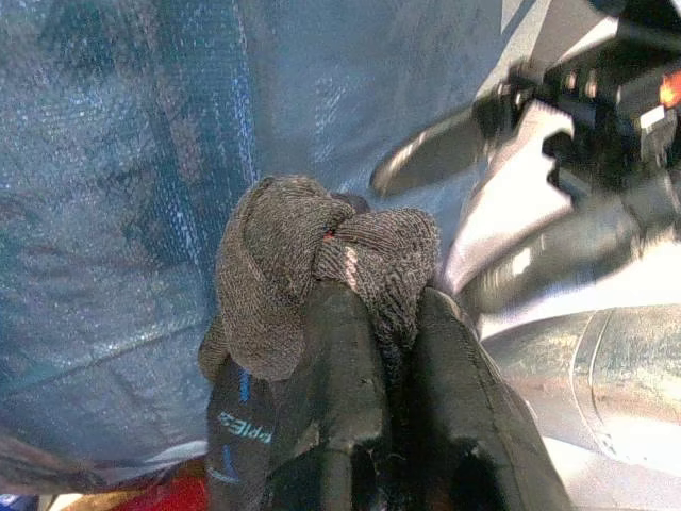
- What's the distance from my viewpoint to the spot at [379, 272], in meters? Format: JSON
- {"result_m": 0.083}
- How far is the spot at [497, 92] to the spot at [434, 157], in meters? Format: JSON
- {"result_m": 0.039}
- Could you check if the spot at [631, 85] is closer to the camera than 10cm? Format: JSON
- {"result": false}
